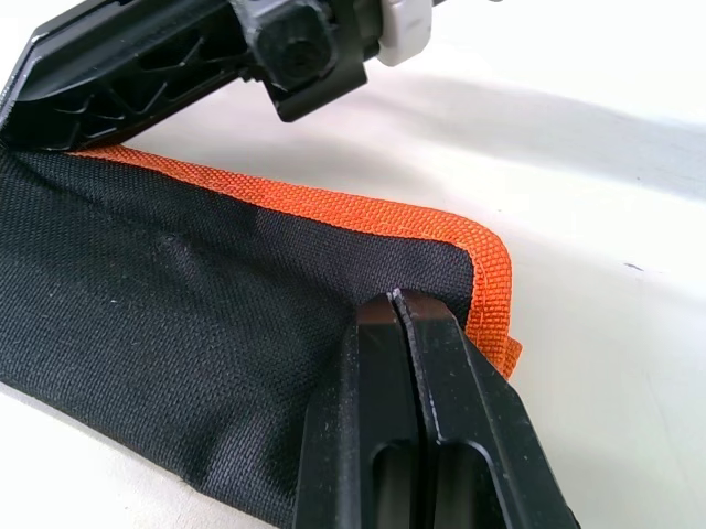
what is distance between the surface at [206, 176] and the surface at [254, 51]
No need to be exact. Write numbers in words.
Four centimetres

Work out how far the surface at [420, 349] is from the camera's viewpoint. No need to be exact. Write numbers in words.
Seven centimetres

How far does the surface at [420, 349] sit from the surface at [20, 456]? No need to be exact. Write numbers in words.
Nine centimetres

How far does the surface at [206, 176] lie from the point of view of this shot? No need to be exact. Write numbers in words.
Twelve centimetres

